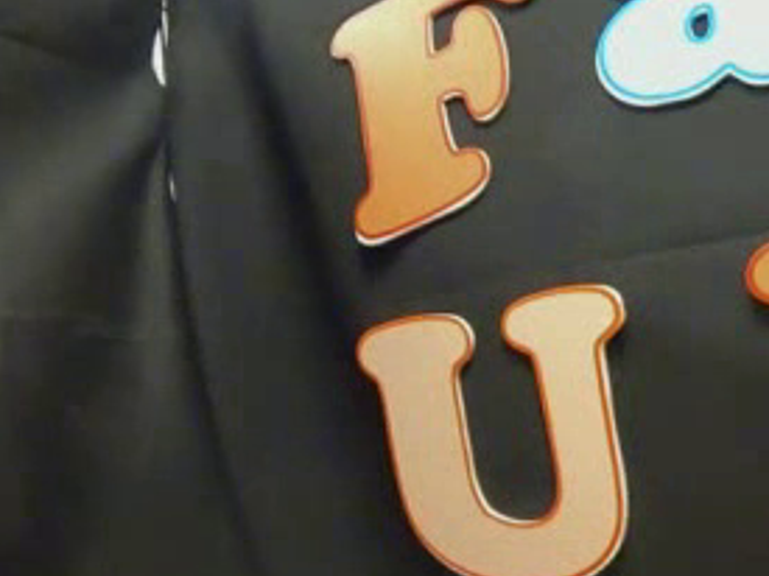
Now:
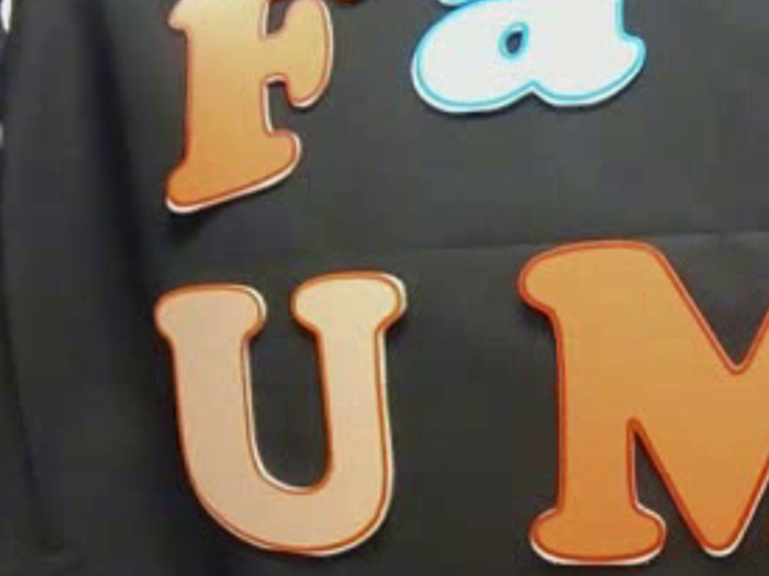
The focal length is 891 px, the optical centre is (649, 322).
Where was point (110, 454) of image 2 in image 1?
[324, 502]
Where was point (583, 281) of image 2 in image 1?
out of view
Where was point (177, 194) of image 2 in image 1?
[366, 226]
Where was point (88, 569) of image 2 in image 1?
out of view
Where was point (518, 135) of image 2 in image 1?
[721, 122]
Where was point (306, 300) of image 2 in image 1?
[516, 321]
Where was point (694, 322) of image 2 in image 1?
out of view
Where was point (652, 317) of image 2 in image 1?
out of view
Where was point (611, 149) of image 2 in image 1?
out of view
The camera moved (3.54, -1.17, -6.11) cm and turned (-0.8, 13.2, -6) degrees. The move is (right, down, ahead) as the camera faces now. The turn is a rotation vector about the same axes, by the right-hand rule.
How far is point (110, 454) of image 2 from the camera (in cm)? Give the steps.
In image 1: (324, 502)
Lens distortion: too large to triangulate
Estimated depth ≈ 93.6 cm
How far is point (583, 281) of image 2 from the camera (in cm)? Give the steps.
In image 1: out of view, so can't triangulate
Estimated depth ≈ 78.1 cm
